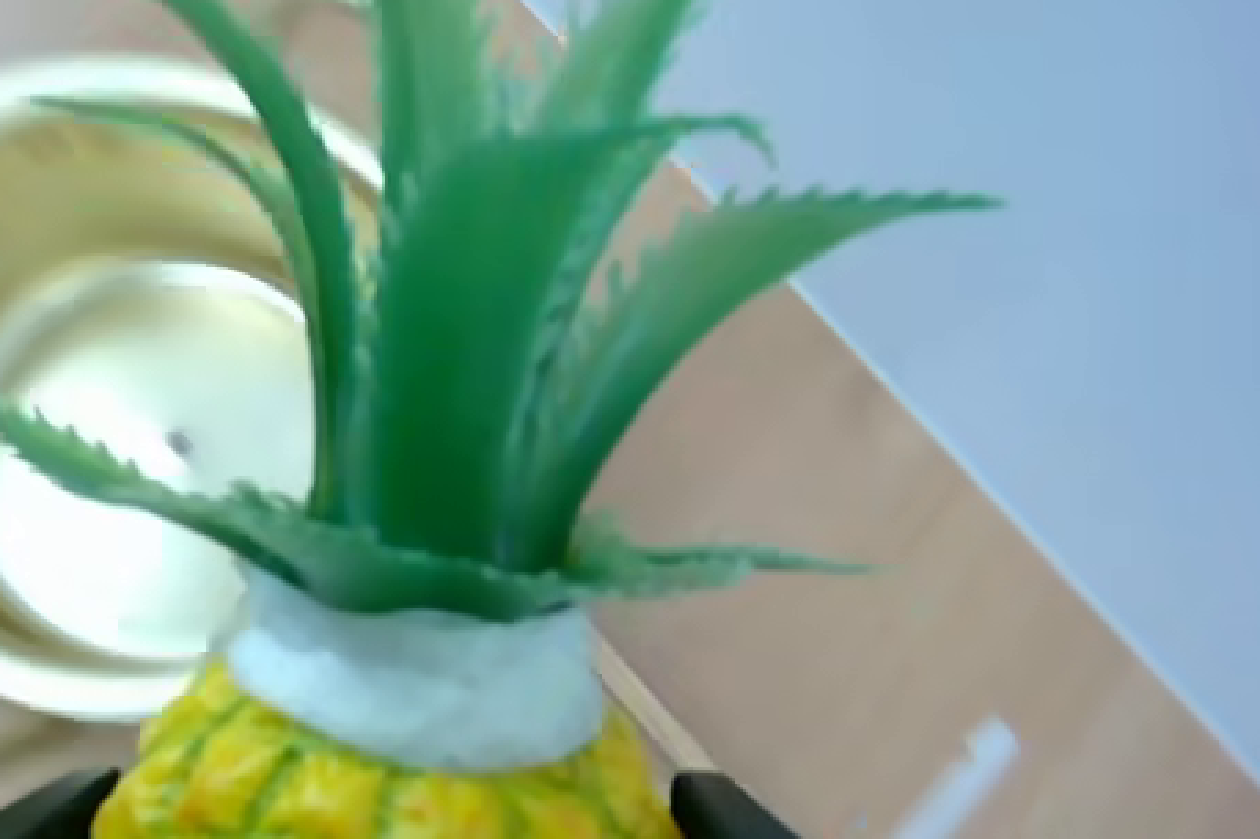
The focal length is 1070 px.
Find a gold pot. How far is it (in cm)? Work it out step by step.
Position in the image: (70, 265)
Endpoints: (23, 65), (29, 739)
Apparent size = √((29 - 23)² + (739 - 65)²) = 674 px
Physical size ≈ 17.2 cm
Distance from the camera = focal length × physical size / apparent size = 1070 × 17.2 / 674 = 27.3 cm
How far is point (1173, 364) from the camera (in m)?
0.28
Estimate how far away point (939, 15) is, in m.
0.27
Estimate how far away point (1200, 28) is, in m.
0.23
